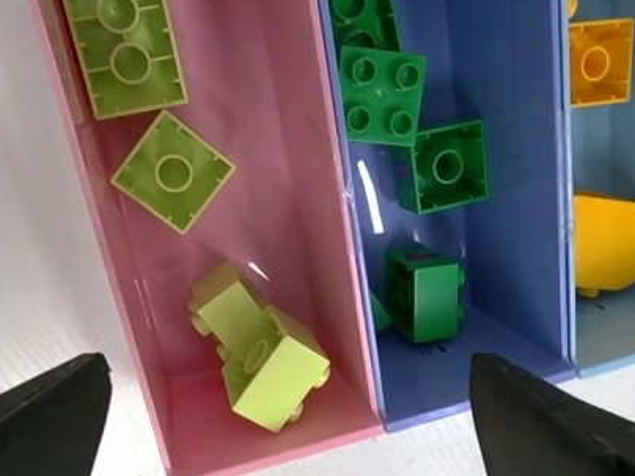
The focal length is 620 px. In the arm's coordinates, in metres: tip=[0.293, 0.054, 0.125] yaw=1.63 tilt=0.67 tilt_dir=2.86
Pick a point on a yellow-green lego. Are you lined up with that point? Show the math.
Yellow-green lego: at (267, 382)
Where the gripper would land if lowered straight down: (237, 289)
Gap right in the image ≈ 0.005 m
Gap up in the image ≈ -0.024 m
Image right, in the arm's axes = (cos(yaw), sin(yaw)) = (cos(1.63), sin(1.63)) = (-0.059, 0.998)
Image up, in the arm's axes = (-sin(yaw), cos(yaw)) = (-0.998, -0.059)
Move = gap right × image right + gap up × image up = 0.005 × (-0.059, 0.998) + (-0.024) × (-0.998, -0.059) = (0.024, 0.006) m
Goal = tip + move = (0.293, 0.054) + (0.024, 0.006) = (0.317, 0.060) m
Distance to move = √(0.024² + 0.006²) = 0.025 m
Lined up (within 0.02 m)? 0.025 ≥ 0.02, so no
